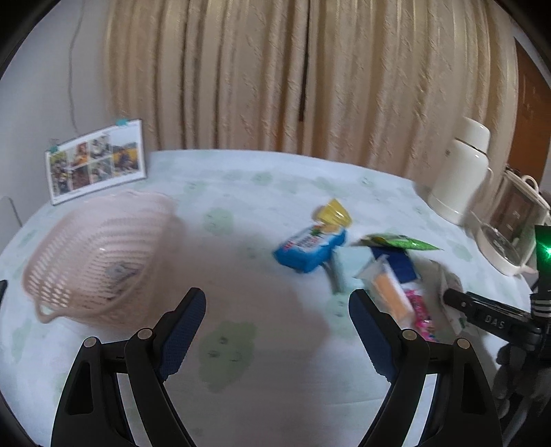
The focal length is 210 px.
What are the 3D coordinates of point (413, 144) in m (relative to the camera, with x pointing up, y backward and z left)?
(0.398, -0.744, -0.619)

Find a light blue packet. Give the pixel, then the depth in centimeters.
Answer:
[310,248], 22.3 centimeters

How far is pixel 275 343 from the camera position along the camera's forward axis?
6.33 inches

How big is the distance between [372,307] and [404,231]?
0.923ft

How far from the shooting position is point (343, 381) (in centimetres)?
13.4

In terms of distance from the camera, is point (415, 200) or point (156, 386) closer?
point (156, 386)

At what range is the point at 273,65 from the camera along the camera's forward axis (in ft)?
2.01

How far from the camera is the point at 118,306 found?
16.0 cm

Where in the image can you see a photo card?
(95, 160)

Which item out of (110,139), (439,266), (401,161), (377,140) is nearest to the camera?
(439,266)

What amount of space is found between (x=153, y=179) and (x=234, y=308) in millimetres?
363

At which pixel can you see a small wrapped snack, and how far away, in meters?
[119,270], 0.195 meters

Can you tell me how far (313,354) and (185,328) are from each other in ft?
0.39

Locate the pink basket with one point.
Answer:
[62,275]

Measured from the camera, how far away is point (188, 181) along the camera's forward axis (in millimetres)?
388

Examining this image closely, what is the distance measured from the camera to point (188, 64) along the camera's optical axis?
615mm

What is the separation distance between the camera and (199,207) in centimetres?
31.8

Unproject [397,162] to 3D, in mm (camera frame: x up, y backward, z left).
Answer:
(343, -862, -585)

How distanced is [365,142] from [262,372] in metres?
0.94

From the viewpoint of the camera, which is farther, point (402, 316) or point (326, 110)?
point (326, 110)

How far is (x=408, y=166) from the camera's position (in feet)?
2.65
